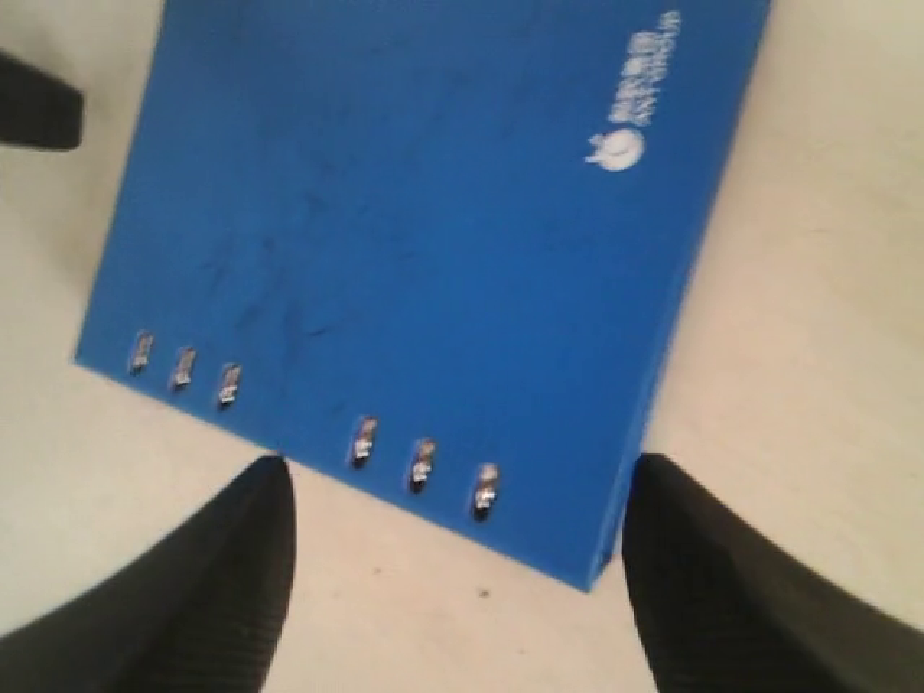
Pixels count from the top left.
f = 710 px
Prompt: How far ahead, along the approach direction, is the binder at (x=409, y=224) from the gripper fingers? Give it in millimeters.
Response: 83

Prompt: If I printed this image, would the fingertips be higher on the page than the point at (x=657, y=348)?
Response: no

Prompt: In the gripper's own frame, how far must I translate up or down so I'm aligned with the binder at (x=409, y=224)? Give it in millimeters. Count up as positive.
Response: 29

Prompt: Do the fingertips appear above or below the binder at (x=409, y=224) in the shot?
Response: below

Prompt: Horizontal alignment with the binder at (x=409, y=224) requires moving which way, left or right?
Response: left

